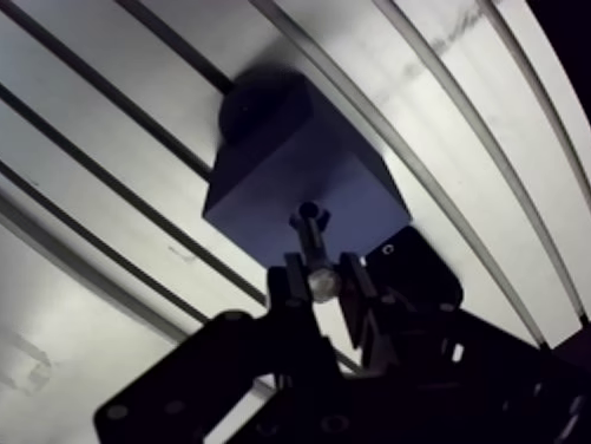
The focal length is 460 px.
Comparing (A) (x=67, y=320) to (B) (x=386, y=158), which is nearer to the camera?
(B) (x=386, y=158)

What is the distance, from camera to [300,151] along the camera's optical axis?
7.86 inches

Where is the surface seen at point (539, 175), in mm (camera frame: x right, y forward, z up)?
(176, 290, 33)

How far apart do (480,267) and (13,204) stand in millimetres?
357

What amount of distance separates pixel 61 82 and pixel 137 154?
67 millimetres

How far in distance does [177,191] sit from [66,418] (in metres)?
0.321

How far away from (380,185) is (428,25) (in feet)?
0.342

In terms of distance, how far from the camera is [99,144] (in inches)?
10.35

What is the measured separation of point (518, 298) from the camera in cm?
36.7

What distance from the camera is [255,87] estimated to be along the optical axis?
24.5 cm

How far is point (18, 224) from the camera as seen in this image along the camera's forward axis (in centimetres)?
28.5

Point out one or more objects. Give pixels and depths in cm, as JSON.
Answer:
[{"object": "block", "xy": [303, 177], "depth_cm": 20.6}]

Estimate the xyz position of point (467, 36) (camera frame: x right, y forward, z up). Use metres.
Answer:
(0.104, 0.237, 0.108)

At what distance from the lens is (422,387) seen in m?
0.093

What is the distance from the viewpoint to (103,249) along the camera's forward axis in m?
0.312

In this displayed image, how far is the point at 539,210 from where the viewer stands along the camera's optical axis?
0.307 m

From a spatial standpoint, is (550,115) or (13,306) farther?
(13,306)

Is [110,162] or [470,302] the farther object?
[470,302]
